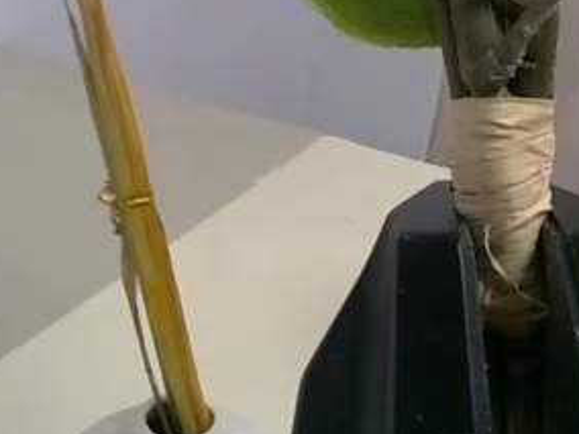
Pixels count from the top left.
Pixel x=168, y=286 and pixel x=486, y=245: which is further from the camera? Use a full sentence.

Depth comparison of pixel x=168, y=286 and pixel x=486, y=245: the farther is pixel x=168, y=286.

Give me the direct distance from pixel x=496, y=355 to pixel x=545, y=135. Use a full sentence.

As the crow flies, pixel x=496, y=355 to pixel x=545, y=135 is 2.3 cm.

How far does the camera sit from pixel x=545, y=135? Use a full sentence.

Judging by eye, pixel x=545, y=135 is 7.9 cm from the camera.

depth from camera for pixel x=496, y=355
Use a full sentence.

Pixel x=496, y=355 appears at a camera distance of 7.9 cm.

How far are pixel x=486, y=245 and pixel x=537, y=288 from each other? Use a full sentence.

A string stretched from pixel x=486, y=245 to pixel x=537, y=288 would measure 0.7 cm.

How far is pixel x=524, y=84 from me, looking through this camera? Use a full sentence.

The distance from the camera to pixel x=524, y=84 comes out to 7.9 cm.

I want to know how far pixel x=524, y=84 is from pixel x=168, y=286. Use a full sentence.

In the real scene, pixel x=524, y=84 and pixel x=168, y=286 are separated by 16.1 cm, point to point.

